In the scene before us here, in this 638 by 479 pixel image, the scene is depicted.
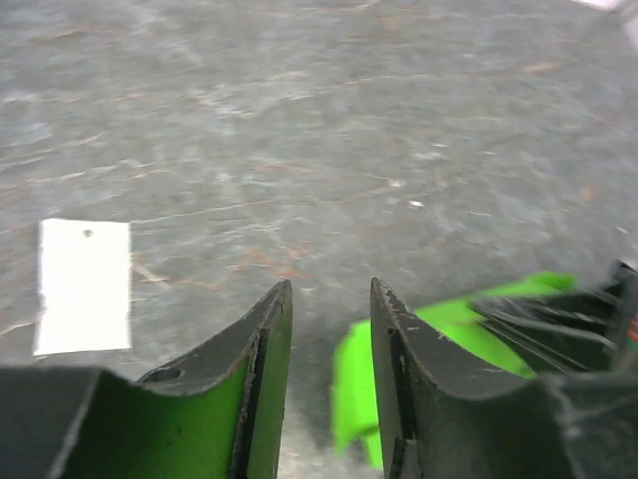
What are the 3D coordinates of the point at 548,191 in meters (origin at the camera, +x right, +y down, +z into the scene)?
(0.238, -0.050, 0.440)

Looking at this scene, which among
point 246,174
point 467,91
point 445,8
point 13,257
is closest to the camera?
point 13,257

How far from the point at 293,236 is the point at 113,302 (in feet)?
0.405

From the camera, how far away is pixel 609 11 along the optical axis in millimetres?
699

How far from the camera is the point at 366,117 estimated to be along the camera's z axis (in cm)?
38.8

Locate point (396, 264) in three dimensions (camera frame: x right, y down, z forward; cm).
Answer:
(6.1, 1.9, 33.8)

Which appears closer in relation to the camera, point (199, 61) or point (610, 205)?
point (199, 61)

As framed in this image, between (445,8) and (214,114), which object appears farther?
(445,8)

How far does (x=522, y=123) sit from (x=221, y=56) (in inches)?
12.79

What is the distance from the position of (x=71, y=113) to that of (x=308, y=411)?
24.9 cm

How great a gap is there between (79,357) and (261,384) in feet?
0.654

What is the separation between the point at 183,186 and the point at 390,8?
12.47 inches

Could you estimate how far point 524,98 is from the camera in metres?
0.489

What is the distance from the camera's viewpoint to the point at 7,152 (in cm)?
27.0

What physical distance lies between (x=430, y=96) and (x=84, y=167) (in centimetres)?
31.5

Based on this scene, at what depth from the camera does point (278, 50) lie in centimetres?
38.1

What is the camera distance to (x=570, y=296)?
277mm

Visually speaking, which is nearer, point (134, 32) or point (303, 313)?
point (303, 313)

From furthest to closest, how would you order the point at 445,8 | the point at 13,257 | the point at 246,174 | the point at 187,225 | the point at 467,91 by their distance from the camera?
the point at 445,8 > the point at 467,91 > the point at 246,174 > the point at 187,225 > the point at 13,257

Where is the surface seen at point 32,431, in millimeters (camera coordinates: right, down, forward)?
(-21, 14, 33)

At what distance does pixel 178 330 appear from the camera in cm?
26.5

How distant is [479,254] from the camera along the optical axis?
37.3cm

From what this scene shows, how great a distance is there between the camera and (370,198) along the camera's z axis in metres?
0.354
